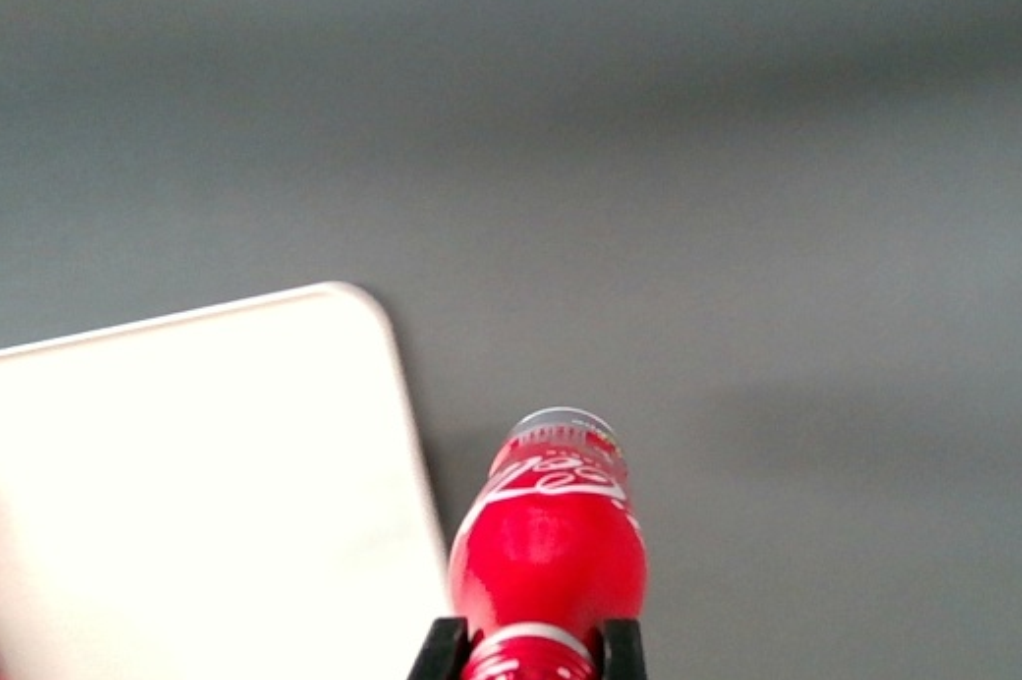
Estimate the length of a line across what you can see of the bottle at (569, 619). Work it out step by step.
Actual size ≈ 3.3 cm
Endpoints: (464, 619), (635, 620)
Size in pixels = √((635 - 464)² + (620 - 619)²) = 171 px
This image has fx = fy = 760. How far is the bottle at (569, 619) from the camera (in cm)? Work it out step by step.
Depth = focal length · actual size / size in pixels = 760 · 3.3 / 171 = 14.7 cm
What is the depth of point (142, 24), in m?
0.41
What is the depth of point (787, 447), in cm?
43.7
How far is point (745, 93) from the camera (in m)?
0.40
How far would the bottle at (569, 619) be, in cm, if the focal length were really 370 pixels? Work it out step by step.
Depth = focal length · actual size / size in pixels = 370 · 3.3 / 171 = 7.1 cm
